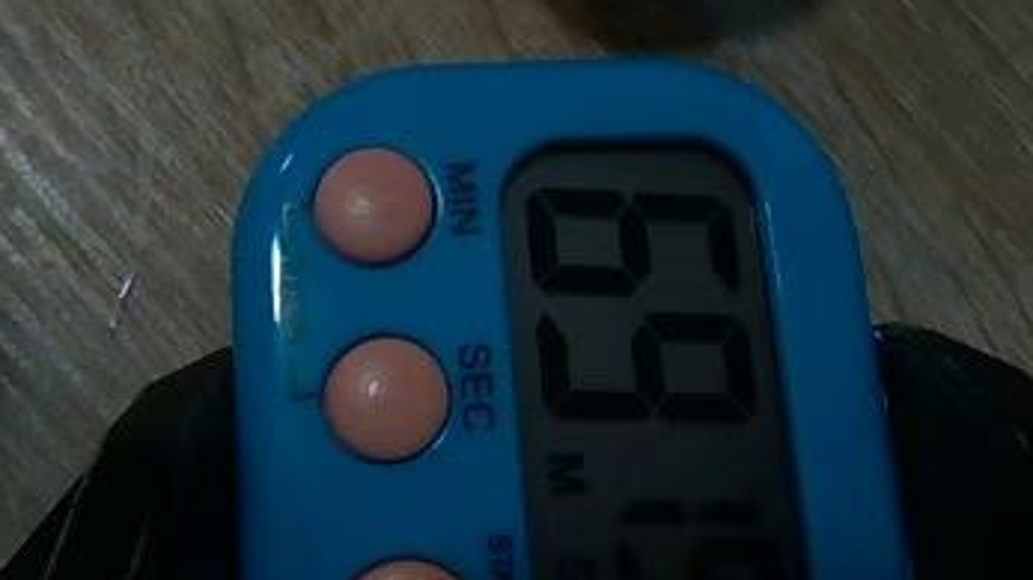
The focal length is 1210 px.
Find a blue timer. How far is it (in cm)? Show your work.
Position in the image: (573, 522)
Edge pixels: (238, 457), (882, 411)
Apparent size = sqrt((882 - 238)^2 + (457 - 411)^2) = 646 px
Actual size: about 5.1 cm
Depth = focal length * actual size / apparent size = 1210 * 5.1 / 646 = 9.6 cm
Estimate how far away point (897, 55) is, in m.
0.149
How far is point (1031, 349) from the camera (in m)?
0.141
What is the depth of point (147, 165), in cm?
12.9
